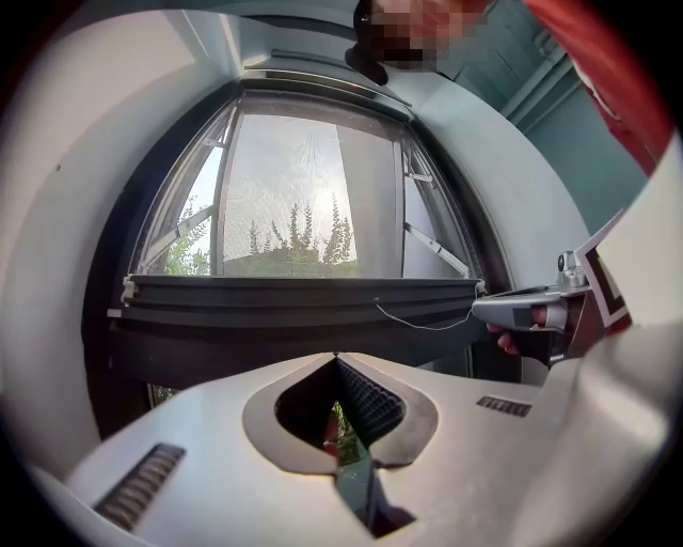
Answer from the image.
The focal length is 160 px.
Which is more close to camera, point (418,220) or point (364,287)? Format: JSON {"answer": "point (364,287)"}
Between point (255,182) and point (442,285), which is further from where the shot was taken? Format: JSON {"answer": "point (255,182)"}
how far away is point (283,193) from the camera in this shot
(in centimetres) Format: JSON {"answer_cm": 49.9}
